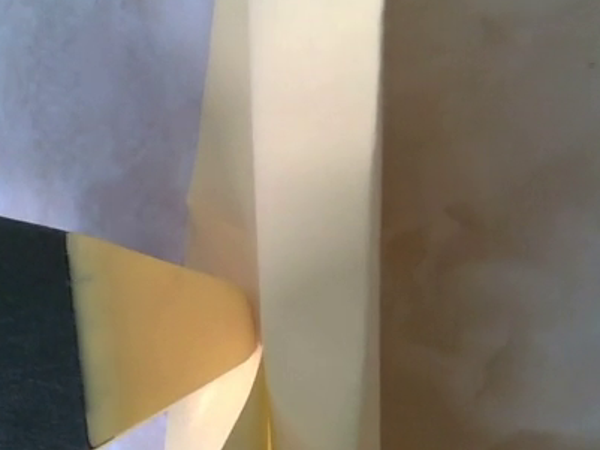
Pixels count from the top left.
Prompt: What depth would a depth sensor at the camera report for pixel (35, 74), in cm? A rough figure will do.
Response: about 22 centimeters

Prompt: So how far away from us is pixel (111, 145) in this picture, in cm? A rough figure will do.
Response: about 17 centimeters

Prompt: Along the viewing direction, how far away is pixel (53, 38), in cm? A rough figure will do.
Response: about 20 centimeters

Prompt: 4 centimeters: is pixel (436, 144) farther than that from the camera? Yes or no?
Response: yes

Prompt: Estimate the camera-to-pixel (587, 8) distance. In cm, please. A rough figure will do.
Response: about 7 centimeters

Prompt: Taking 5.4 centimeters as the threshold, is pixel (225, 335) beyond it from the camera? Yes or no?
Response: yes

